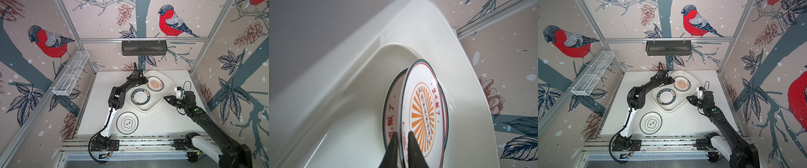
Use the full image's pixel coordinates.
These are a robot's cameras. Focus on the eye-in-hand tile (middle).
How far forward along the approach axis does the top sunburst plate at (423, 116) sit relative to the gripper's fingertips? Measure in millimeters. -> about 57 mm
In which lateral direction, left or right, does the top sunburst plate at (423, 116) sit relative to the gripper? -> right
